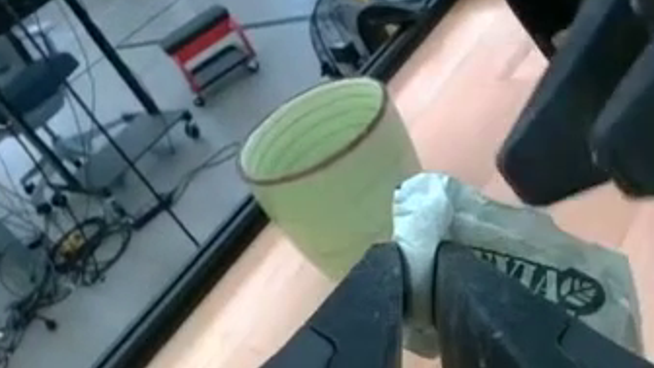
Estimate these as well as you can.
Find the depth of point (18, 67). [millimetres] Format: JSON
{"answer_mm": 3117}
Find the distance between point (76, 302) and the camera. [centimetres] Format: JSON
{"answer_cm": 242}
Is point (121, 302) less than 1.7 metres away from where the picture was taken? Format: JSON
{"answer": false}
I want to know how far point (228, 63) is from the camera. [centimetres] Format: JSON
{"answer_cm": 349}
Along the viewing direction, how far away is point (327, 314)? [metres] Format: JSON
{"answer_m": 0.08}
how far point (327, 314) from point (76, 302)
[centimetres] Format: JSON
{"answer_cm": 256}
